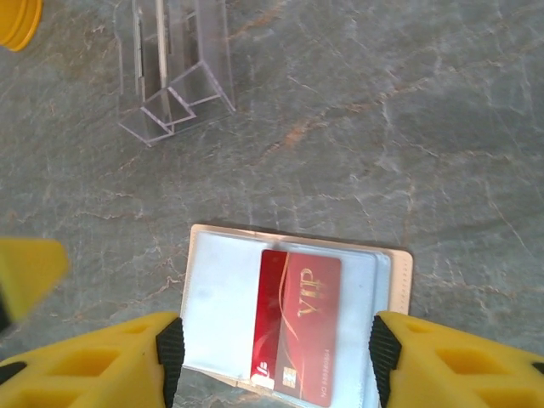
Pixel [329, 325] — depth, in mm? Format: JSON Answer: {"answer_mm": 193}
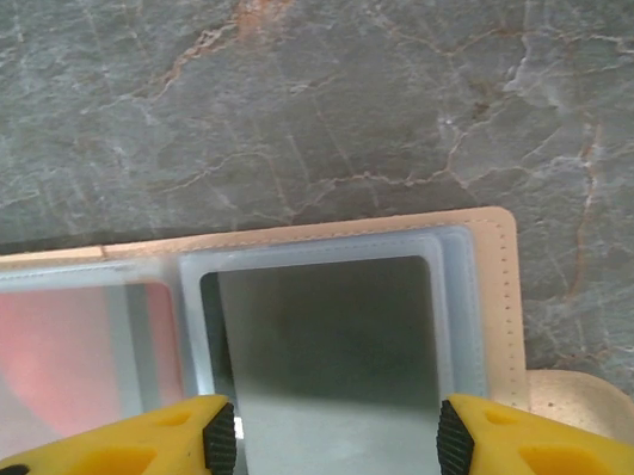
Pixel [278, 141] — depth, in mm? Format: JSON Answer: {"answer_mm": 115}
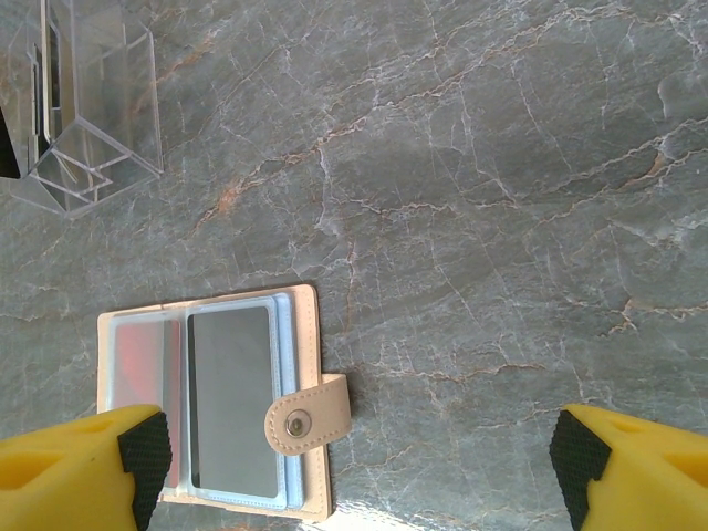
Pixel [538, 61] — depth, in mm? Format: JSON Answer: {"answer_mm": 168}
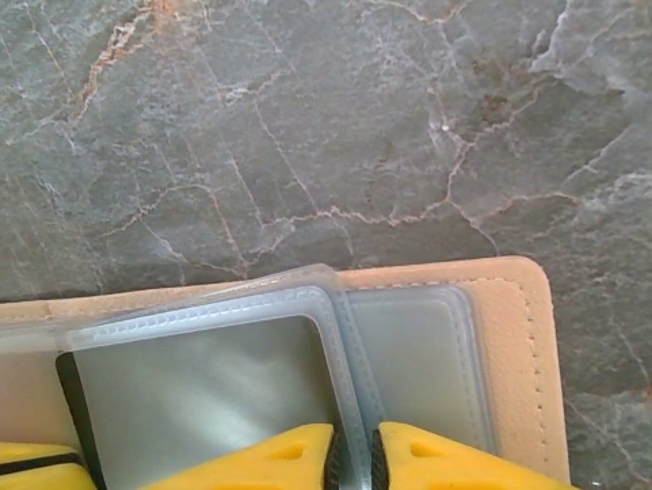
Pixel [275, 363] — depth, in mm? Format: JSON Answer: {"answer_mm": 96}
